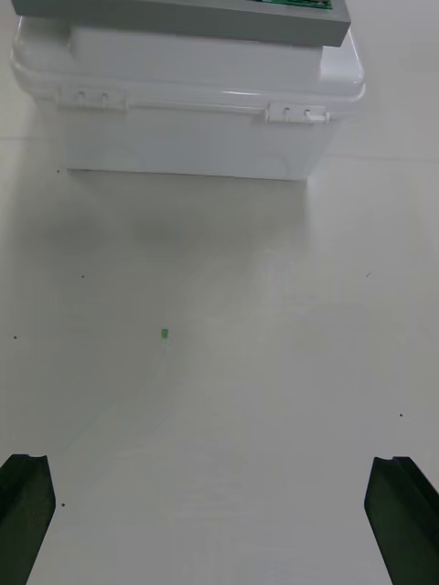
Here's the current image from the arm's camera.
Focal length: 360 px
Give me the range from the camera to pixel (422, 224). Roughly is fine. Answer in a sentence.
The camera sees pixel (422, 224) at a depth of 14 inches.
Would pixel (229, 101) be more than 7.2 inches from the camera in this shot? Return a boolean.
True
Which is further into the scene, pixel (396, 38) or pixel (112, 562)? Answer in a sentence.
Depth comparison of pixel (396, 38) and pixel (112, 562): the farther is pixel (396, 38).
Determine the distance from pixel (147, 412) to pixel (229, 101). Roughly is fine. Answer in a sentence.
A straight line from pixel (147, 412) to pixel (229, 101) would be 9 inches long.
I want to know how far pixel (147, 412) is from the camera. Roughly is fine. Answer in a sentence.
Seen from the camera, pixel (147, 412) lies at a depth of 10 inches.
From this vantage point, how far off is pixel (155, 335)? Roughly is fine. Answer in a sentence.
The distance between the lens and pixel (155, 335) is 11 inches.
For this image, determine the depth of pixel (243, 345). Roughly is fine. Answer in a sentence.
From the lens, pixel (243, 345) is about 11 inches away.
